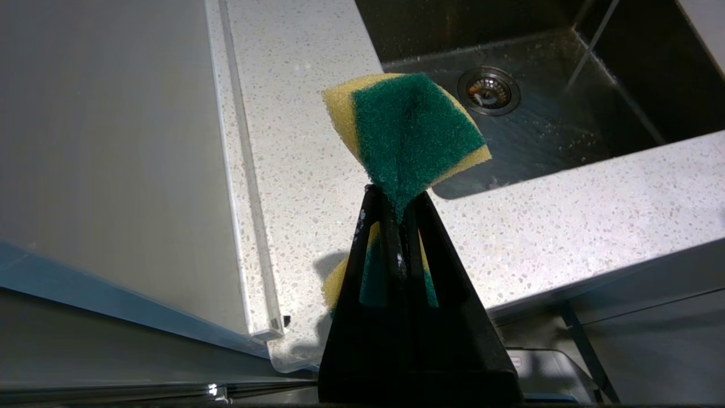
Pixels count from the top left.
### What's the distance from my viewpoint to the surface at column 551, row 226?
The distance from the camera to the surface at column 551, row 226 is 32.1 cm.

### Relative to the camera, is the surface at column 254, row 322 farther off than the speckled counter seen at column 566, row 210? Yes or no?
No

### Estimate how far from the lens the surface at column 465, row 247 is.
The camera depth at the surface at column 465, row 247 is 30.9 cm.

### Where along the depth axis is the surface at column 277, row 339, counting from the camera?
The z-distance from the camera to the surface at column 277, row 339 is 28.4 cm.

